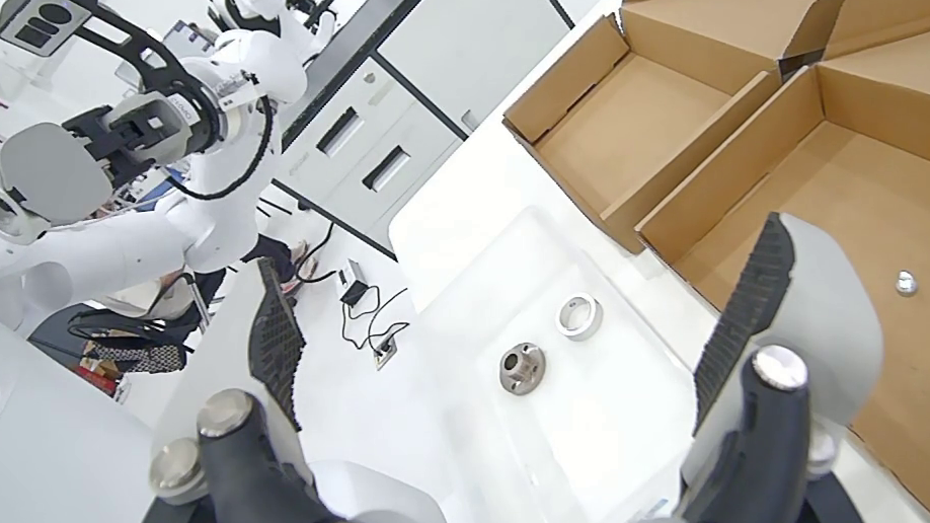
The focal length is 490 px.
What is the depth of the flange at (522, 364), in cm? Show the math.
True size ≈ 5.2 cm
Edge pixels: (522, 343), (522, 394)
Apparent size = 394 − 343 = 51 px
Distance from the camera = focal length × true size ÷ apparent size = 490 × 5.2 ÷ 51 = 50.0 cm
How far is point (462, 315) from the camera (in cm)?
55.2
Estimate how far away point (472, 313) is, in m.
0.557
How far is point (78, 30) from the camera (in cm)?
33.0
